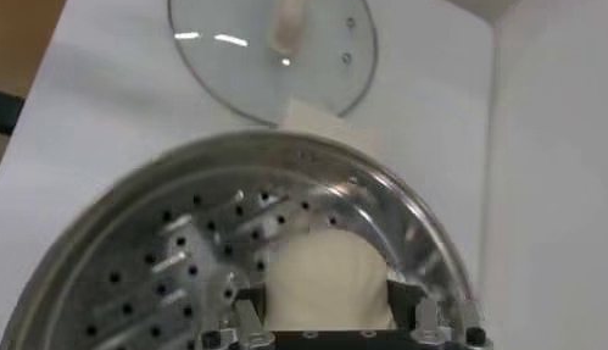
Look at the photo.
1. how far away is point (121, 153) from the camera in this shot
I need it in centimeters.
44.8
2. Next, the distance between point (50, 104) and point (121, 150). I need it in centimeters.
8.5
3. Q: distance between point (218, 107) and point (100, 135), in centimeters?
13.6
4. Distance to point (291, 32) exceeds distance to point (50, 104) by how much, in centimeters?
7.7
